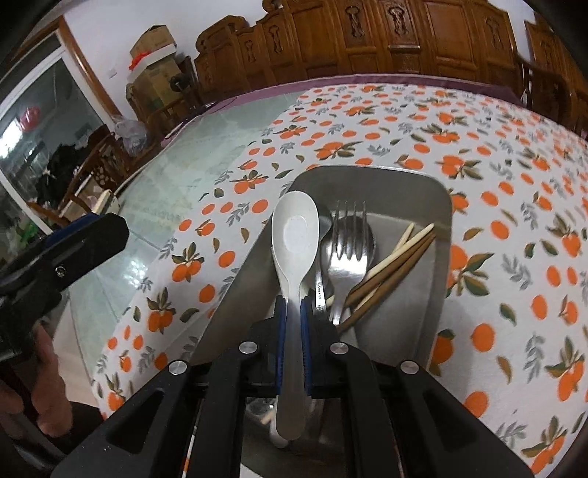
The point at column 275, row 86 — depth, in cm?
around 108.9cm

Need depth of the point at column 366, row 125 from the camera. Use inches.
around 11.8in

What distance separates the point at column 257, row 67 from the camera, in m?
around 1.091m

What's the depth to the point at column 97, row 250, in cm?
around 7.0cm

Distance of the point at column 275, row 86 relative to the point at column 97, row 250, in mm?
around 1397mm

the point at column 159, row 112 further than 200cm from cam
no

